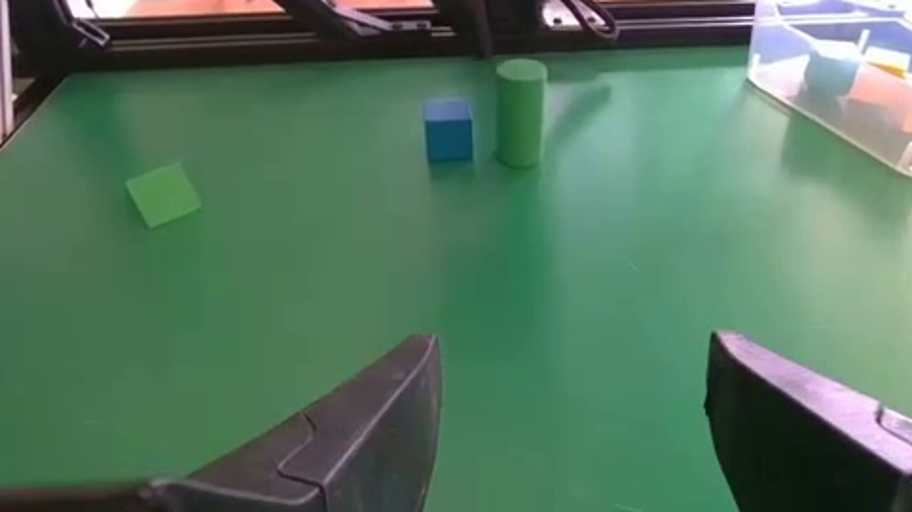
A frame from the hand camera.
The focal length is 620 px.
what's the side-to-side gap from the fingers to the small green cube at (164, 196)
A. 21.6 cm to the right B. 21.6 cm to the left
B
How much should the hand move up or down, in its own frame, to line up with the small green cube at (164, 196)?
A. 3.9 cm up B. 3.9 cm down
B
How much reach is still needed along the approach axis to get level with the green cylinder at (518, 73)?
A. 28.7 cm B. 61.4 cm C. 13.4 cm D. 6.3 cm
A
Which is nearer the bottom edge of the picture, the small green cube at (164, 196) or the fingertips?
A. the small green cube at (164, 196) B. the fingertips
B
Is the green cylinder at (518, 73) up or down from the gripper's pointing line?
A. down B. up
B
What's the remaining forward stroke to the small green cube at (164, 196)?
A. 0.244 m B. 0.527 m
A
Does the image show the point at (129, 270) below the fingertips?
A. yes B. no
B
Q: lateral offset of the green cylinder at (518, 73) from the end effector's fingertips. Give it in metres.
0.012 m to the left
